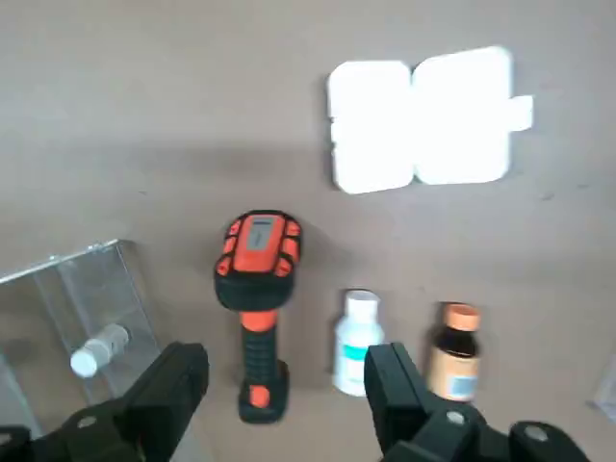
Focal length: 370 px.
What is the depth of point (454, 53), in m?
0.32
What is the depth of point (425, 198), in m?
0.36
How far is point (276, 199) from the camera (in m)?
0.36
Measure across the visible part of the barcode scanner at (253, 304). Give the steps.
True size ≈ 19.8 cm
Edges: (243, 421), (262, 210)
Size in pixels = √((262 − 243)² + (421 − 210)²) = 212 px
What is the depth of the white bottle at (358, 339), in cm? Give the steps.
True size ≈ 10.4 cm
Edges: (355, 396), (362, 290)
Size in pixels = √((362 − 355)² + (396 − 290)²) = 106 px
Distance = focal length × true size / size in pixels = 370 × 10.4 / 106 = 36.3 cm
